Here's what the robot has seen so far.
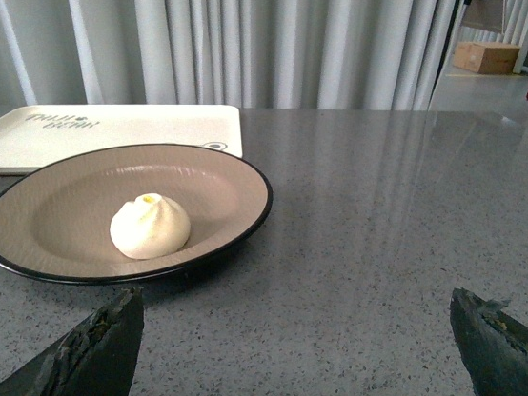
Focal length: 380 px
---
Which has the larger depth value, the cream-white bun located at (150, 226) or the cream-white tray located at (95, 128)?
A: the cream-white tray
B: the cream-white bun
A: the cream-white tray
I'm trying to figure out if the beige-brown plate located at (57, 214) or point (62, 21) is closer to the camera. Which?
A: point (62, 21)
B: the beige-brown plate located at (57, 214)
B: the beige-brown plate located at (57, 214)
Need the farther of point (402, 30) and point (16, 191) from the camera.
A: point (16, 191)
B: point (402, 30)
B: point (402, 30)
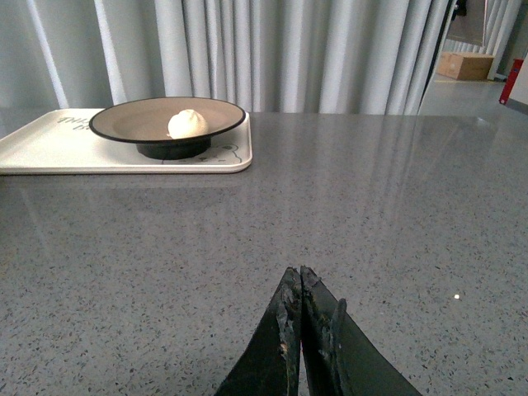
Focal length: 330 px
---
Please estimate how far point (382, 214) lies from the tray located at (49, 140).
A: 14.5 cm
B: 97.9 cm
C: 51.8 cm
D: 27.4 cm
C: 51.8 cm
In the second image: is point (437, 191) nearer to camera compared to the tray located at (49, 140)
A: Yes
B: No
A: Yes
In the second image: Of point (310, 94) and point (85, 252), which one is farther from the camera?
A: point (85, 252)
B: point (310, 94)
B: point (310, 94)
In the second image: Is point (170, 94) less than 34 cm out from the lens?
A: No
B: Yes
A: No
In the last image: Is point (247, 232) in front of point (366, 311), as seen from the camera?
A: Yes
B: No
B: No
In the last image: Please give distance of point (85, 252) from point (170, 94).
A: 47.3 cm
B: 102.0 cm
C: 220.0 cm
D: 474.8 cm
A: 47.3 cm
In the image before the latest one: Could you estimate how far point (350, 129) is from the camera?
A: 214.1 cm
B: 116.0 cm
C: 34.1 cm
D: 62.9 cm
D: 62.9 cm
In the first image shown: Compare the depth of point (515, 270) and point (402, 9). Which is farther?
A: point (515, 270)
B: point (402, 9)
B: point (402, 9)
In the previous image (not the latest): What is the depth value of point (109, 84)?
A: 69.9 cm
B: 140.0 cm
A: 69.9 cm
